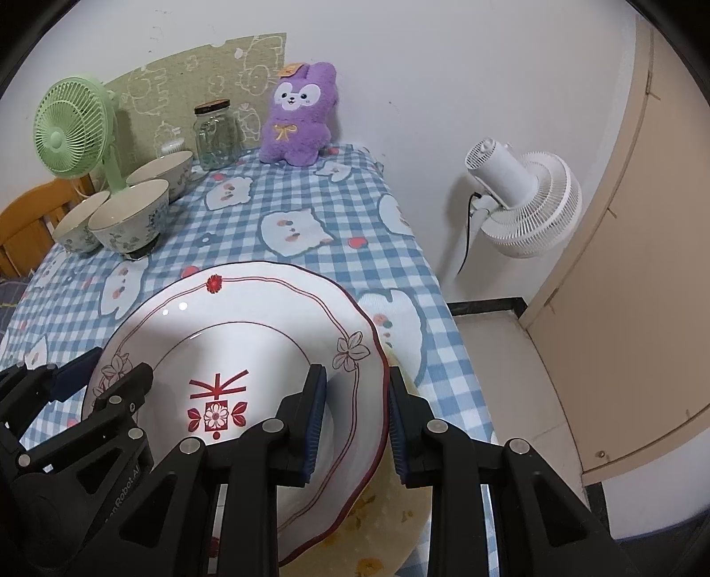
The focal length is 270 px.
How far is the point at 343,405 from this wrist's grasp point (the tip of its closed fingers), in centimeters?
1.9

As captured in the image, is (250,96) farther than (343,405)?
Yes

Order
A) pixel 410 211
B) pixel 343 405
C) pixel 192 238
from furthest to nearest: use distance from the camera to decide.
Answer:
pixel 410 211 > pixel 192 238 > pixel 343 405

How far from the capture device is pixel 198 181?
0.413m

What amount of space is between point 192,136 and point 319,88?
0.312 m

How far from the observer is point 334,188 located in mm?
392

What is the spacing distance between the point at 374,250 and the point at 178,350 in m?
0.224

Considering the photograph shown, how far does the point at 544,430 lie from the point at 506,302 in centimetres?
63.9

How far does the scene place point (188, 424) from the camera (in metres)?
0.122

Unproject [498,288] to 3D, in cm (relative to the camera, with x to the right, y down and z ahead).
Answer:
(64.8, -7.1, 109.6)

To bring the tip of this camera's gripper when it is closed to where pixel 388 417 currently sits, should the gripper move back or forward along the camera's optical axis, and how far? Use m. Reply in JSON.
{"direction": "back", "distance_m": 0.037}

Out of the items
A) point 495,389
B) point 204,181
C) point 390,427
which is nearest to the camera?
point 390,427

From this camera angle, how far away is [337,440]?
0.103 metres

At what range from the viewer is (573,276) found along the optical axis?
0.833 meters

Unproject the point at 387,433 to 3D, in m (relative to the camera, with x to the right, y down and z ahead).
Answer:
(0.013, 0.046, 0.090)

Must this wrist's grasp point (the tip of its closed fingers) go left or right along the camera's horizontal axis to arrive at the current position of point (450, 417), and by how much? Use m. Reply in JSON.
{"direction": "right", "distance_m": 0.072}

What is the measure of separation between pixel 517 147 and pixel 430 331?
708 millimetres

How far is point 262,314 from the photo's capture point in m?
0.157

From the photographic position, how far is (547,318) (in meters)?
1.008

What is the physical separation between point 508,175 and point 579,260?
2.205 feet

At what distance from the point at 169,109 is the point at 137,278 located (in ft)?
1.461

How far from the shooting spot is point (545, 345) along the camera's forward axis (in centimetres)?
102.7

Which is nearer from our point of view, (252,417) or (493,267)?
(252,417)

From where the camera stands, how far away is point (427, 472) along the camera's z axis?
0.063 metres

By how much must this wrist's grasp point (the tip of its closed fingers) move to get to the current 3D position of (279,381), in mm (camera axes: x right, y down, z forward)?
(-41, 5, 12)

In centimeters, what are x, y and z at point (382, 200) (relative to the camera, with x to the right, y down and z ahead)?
(4.3, -14.9, 37.0)

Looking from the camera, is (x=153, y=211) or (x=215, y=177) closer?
(x=153, y=211)
